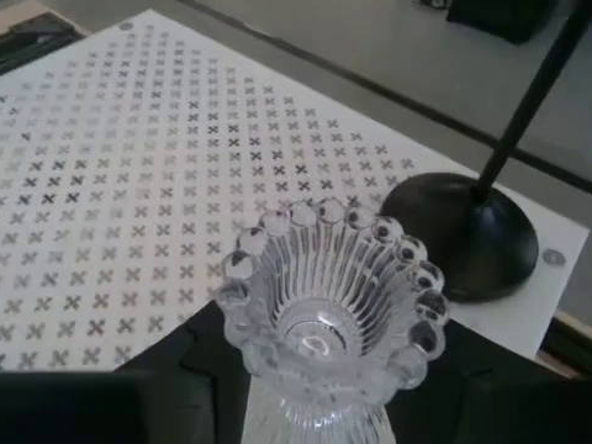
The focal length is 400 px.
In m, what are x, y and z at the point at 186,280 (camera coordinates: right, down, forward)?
(-0.046, 0.024, 0.166)

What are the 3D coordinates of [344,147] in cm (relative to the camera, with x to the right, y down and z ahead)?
(2.6, -4.0, 22.0)

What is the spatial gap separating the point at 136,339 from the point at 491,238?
14.3 cm

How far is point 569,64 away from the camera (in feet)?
6.37

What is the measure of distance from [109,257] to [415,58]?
2074mm

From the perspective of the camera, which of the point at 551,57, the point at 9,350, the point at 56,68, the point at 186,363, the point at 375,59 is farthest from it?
the point at 375,59

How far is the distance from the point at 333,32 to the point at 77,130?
2.09 meters

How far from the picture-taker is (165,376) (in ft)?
0.13

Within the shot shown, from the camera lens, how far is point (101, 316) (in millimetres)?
153

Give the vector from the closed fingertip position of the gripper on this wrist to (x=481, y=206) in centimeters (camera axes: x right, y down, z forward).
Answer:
(6.9, -2.5, 5.4)

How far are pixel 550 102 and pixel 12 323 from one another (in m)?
2.08

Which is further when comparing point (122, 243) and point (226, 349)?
point (122, 243)

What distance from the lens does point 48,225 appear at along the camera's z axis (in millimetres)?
176

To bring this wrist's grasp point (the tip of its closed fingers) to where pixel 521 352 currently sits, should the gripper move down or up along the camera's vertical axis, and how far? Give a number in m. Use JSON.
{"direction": "down", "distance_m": 0.031}

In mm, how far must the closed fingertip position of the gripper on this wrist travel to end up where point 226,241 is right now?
79

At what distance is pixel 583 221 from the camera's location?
1.38 meters

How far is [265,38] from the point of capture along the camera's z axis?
1995 millimetres

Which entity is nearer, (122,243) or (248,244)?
(248,244)

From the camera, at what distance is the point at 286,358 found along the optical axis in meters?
0.07

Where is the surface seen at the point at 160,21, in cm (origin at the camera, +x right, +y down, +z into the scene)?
(-9.8, -14.6, 28.6)

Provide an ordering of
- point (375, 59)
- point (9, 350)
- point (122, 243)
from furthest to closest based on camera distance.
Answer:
1. point (375, 59)
2. point (122, 243)
3. point (9, 350)

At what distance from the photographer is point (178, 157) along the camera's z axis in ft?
0.68

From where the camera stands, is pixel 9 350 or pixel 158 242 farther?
pixel 158 242

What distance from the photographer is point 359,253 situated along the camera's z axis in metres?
0.09

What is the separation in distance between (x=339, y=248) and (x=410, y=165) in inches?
5.55

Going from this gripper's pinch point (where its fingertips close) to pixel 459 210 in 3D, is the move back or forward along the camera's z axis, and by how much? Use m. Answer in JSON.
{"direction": "forward", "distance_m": 0.055}

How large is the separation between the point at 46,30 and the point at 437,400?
2.071 feet
